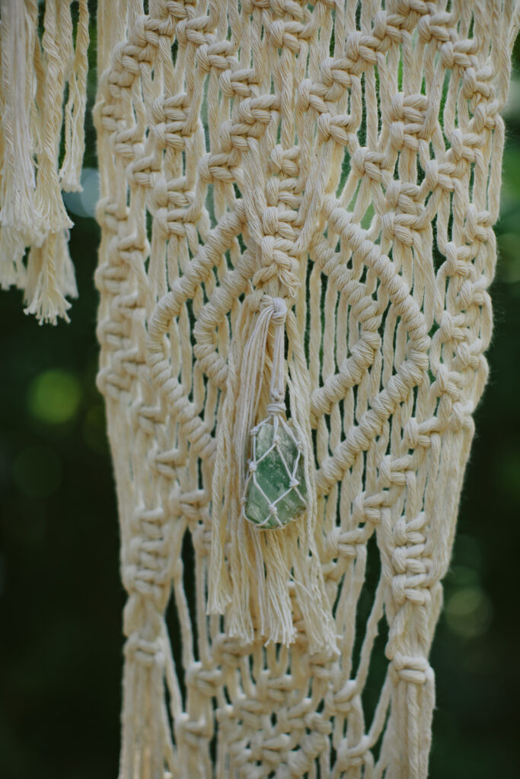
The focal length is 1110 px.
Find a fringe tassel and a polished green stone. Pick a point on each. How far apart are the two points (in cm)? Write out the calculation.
Fringe tassel: at (252, 548), depth ≈ 39.8 cm
Polished green stone: at (274, 478), depth ≈ 38.4 cm
Gap across the image ≈ 2.7 cm
Depth gap = 39.8 − 38.4 = 1.4 cm
Total distance = √(gap across the image² + depth gap²) = √(2.7² + 1.4²) = 3.0 cm
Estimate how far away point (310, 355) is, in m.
0.404
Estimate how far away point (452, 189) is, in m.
0.385
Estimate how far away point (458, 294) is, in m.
0.391
